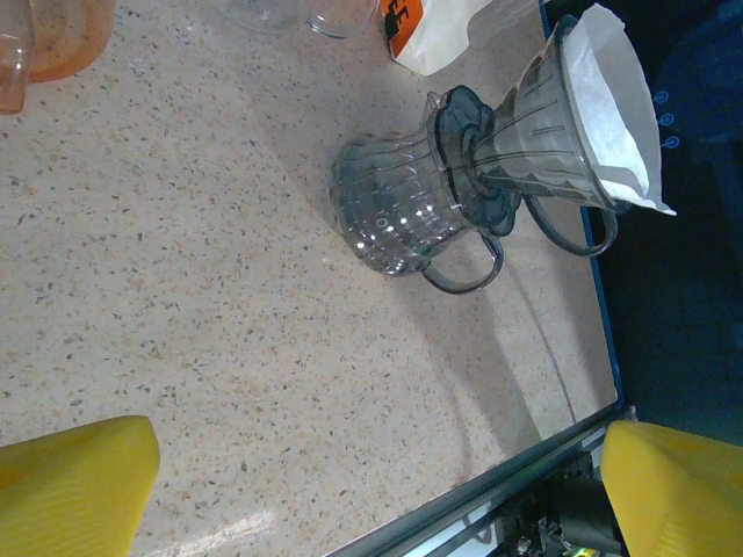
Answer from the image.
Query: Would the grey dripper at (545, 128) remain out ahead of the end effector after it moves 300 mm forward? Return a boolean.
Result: False
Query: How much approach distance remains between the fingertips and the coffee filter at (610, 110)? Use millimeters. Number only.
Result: 138
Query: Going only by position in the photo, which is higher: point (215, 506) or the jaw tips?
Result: The jaw tips
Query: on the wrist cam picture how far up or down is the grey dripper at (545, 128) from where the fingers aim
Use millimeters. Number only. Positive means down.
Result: -39
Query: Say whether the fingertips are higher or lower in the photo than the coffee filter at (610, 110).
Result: Lower
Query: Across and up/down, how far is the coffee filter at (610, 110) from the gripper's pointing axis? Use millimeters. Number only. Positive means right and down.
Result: +98, -49
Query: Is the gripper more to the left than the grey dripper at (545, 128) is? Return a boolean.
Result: True
